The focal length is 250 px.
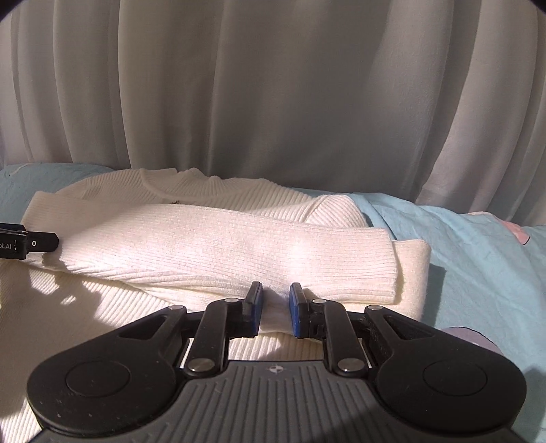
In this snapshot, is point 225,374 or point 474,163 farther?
point 474,163

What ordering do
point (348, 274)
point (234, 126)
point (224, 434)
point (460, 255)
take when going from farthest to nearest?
point (234, 126)
point (460, 255)
point (348, 274)
point (224, 434)

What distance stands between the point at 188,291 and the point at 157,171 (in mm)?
214

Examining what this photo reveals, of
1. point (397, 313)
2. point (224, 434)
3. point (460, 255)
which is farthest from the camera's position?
point (460, 255)

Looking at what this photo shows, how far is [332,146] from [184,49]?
0.867ft

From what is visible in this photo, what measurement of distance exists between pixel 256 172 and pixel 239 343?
311 mm

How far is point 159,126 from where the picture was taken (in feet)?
1.157

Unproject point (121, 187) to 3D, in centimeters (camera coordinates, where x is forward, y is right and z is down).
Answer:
(27.2, -19.3, -5.3)

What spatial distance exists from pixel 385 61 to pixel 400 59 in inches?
0.86

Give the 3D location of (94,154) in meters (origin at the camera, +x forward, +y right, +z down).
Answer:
(0.386, -0.354, -0.148)

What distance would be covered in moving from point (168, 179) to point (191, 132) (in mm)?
117

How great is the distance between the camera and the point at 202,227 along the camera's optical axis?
19.8 centimetres

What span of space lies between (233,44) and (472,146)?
375 millimetres

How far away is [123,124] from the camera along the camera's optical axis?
1.073 feet

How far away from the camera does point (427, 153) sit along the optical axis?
13.02 inches

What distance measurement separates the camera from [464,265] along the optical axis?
0.204m

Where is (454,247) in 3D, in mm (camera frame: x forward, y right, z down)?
(223, 189, 18)

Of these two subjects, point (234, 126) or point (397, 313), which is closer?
point (397, 313)

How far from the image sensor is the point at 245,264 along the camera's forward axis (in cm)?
17.8

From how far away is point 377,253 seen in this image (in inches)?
6.85

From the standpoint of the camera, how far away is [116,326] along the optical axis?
0.136m

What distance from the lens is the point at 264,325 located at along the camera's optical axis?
137 mm
